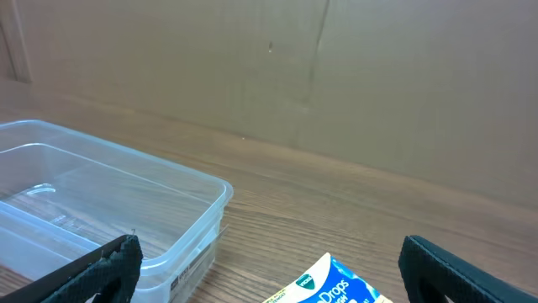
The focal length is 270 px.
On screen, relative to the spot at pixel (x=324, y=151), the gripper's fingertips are lower.
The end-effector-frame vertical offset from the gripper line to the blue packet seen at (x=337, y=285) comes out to 16.8 cm down.
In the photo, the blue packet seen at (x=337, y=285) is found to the right of the gripper.
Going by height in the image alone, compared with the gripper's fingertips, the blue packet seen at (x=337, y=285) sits lower.
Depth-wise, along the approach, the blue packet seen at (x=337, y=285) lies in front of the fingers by 12.2 cm.
